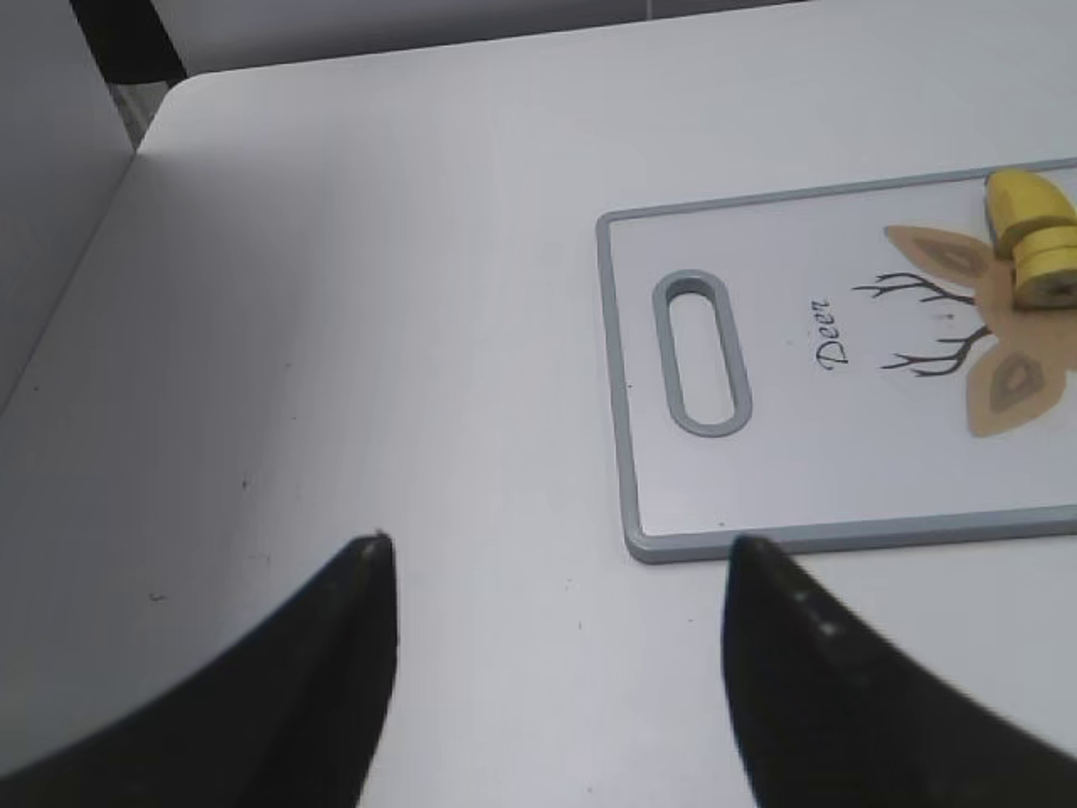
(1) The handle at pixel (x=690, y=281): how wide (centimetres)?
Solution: About 3.8 cm
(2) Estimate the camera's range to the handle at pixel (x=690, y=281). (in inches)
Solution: About 17.6 in
